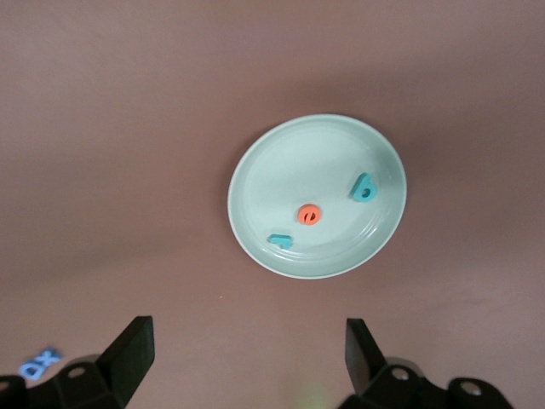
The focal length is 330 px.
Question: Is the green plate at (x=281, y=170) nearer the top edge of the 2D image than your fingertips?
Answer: Yes.

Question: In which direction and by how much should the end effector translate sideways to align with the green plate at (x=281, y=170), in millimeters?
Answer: It comes to 20 mm to the right.

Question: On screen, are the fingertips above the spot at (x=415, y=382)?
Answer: Yes.

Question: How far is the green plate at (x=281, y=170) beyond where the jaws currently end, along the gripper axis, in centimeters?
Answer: 21.2 cm forward.

